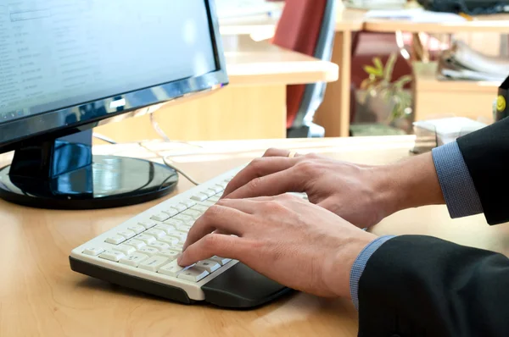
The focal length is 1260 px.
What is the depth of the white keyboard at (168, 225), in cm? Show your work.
Opposite edges: (69, 255), (288, 290)
Real span ≈ 23.9 cm
Span in the image = √((288 - 69)² + (290 - 255)²) = 222 px
Distance from the camera = focal length × real span / span in the image = 1260 × 23.9 / 222 = 135.6 cm
